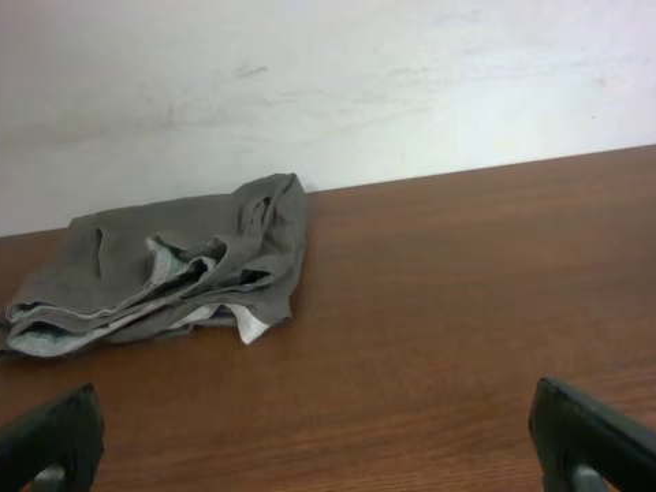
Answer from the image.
Point column 287, row 390 sits 32.6 cm from the camera.
Point column 55, row 179 appears at a camera distance of 58.8 cm.
In camera coordinates, point column 458, row 446 has a depth of 27.3 cm.
Along the camera's viewing axis, point column 97, row 160 is 58.0 cm out.
Point column 443, row 386 lies at roughly 31.3 cm from the camera.
